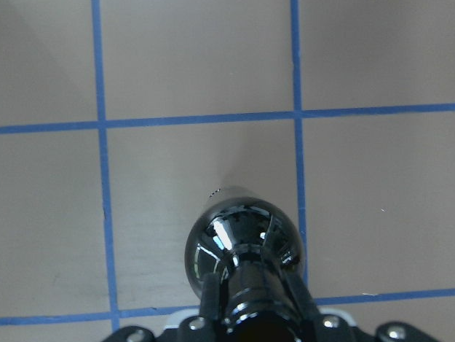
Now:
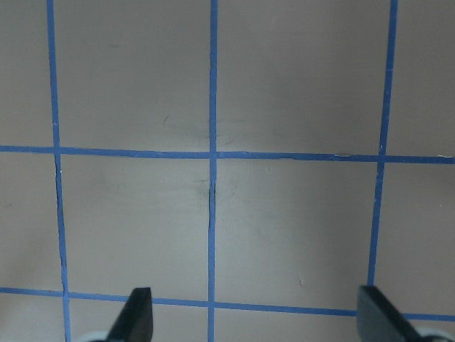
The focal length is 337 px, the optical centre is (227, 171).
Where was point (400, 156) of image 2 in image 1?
[323, 297]
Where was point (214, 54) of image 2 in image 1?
[106, 202]
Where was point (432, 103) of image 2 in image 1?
[349, 238]
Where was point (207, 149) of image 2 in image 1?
[108, 309]
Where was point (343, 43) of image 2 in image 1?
[248, 183]
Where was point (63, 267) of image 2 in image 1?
out of view
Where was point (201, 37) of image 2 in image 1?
[90, 185]
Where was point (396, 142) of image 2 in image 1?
[317, 283]
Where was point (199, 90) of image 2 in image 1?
[92, 243]
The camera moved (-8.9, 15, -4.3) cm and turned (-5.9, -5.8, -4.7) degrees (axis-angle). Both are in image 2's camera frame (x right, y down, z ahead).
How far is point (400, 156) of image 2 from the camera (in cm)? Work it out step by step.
Match in image 1: (323, 297)
Lens distortion: small
Without the rotation = (323, 297) rotated by (5.9, 5.8, 4.7) degrees = (348, 271)
Disparity in y = 271 - 156 = 115 px
Pixels from centre = 271 - 171 = 100 px
Depth = (focal length · move down - pixels from centre · move ahead) / disparity = (337 · 15 - 100 · (-4.3)) / 115 = (5055 - (-430)) / 115 = 5485 / 115 = 47.7 cm
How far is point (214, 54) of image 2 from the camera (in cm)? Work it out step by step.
Match in image 1: (106, 202)
Lens distortion: small
Without the rotation = (106, 202) rotated by (5.9, 5.8, 4.7) degrees = (143, 159)
Disparity in y = 159 - 54 = 105 px
Pixels from centre = 159 - 171 = -12 px
Depth = (focal length · move down - pixels from centre · move ahead) / disparity = (337 · 15 - (-12) · (-4.3)) / 105 = (5055 - 51.6) / 105 = 5003.4 / 105 = 47.7 cm
